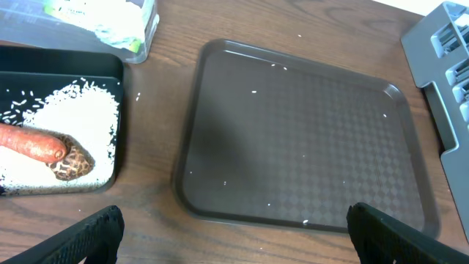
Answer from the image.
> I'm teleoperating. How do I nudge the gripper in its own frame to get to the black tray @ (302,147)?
10.4 cm right, 11.5 cm down, 25.6 cm forward
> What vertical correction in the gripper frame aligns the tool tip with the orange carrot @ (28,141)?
4.3 cm down
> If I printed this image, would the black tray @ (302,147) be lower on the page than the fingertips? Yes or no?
no
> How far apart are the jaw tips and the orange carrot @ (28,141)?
26.1 cm
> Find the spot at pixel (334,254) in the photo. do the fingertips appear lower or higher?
higher
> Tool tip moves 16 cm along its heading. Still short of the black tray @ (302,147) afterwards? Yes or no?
yes
